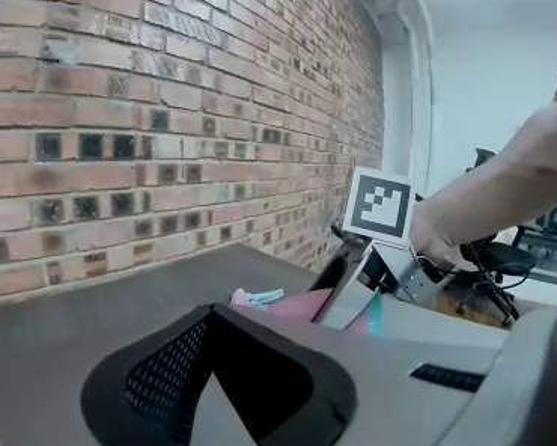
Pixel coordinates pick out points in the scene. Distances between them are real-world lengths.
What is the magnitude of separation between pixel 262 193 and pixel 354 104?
3.531 feet

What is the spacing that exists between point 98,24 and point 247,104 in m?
0.45

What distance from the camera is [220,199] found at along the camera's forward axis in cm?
61.1

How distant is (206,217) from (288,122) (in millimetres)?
478

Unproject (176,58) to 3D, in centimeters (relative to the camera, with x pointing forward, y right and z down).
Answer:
(38.9, -21.2, -37.2)

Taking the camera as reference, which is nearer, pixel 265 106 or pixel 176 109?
pixel 176 109

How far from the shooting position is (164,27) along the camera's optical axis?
0.34 m

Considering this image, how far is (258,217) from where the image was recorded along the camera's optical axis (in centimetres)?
77.5

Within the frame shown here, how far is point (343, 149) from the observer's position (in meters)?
1.33

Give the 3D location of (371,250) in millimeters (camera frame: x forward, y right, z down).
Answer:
(221, 88, 27)

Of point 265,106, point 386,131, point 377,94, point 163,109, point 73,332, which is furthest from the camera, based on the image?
point 386,131

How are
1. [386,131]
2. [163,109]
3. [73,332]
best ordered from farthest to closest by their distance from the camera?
[386,131] → [163,109] → [73,332]

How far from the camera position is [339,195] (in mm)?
1401

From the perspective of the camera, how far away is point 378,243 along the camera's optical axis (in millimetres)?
216

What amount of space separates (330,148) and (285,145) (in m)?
0.43

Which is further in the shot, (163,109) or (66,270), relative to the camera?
(163,109)

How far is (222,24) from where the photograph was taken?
45.8cm

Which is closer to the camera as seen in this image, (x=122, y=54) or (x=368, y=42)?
(x=122, y=54)

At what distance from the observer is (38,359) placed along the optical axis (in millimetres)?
149

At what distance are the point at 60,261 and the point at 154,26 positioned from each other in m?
0.54

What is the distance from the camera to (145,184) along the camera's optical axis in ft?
1.37

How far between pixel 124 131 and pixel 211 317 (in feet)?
1.39

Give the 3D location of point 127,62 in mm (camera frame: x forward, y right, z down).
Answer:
(304, -281, -313)
